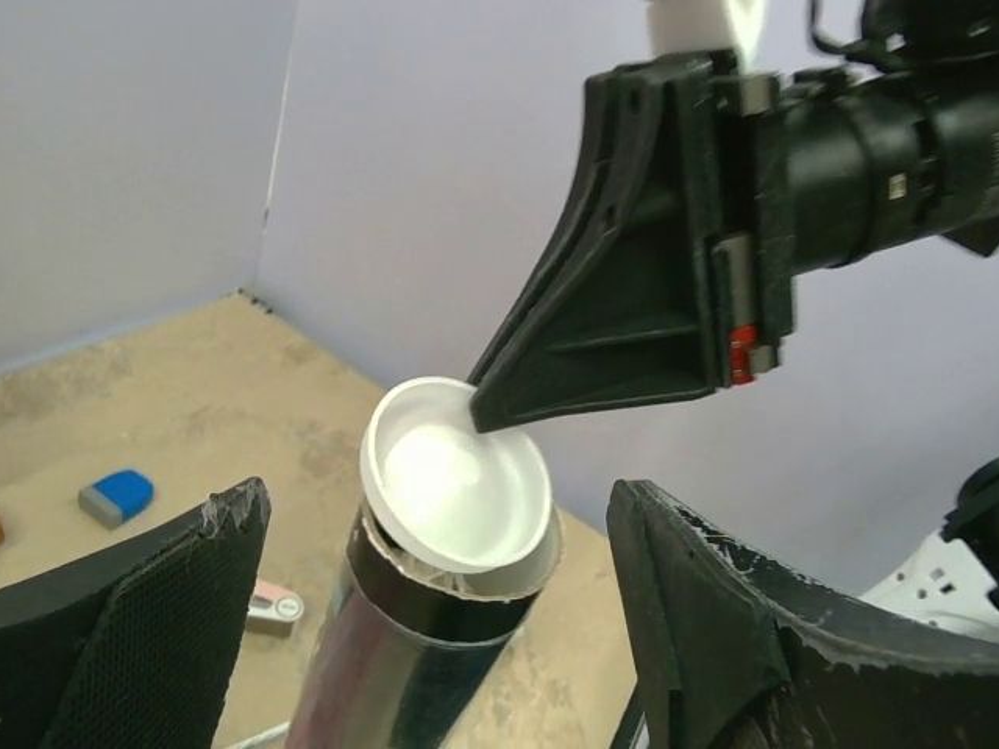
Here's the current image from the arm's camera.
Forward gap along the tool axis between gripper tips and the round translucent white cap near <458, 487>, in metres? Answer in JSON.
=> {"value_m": 0.039}
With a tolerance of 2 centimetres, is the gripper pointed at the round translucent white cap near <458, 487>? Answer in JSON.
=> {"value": false}
